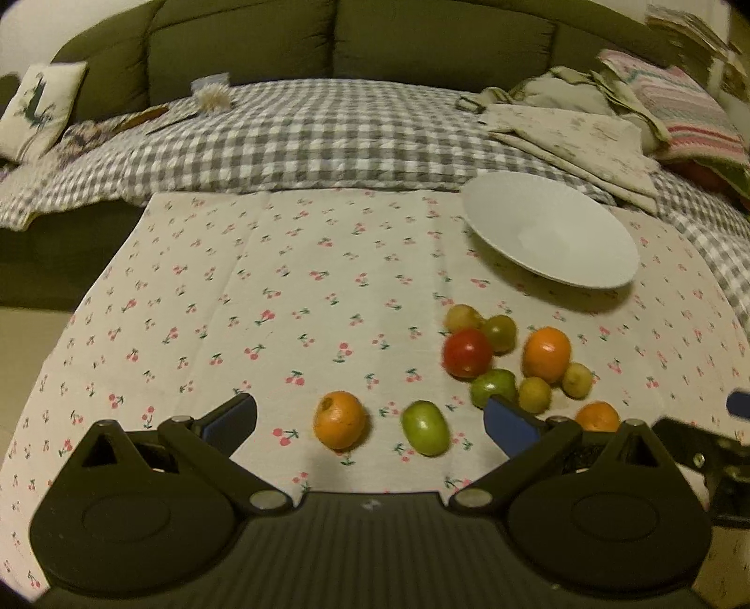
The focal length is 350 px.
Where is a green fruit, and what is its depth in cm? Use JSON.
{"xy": [423, 421], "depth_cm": 20.1}
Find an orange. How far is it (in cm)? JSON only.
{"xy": [340, 421], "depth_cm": 19.9}
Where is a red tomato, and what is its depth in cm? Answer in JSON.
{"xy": [467, 350], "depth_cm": 23.3}
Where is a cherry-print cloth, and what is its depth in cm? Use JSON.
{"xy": [290, 297], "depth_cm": 30.3}
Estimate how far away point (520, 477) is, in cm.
6.6
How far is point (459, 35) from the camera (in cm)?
64.5
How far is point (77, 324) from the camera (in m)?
0.273
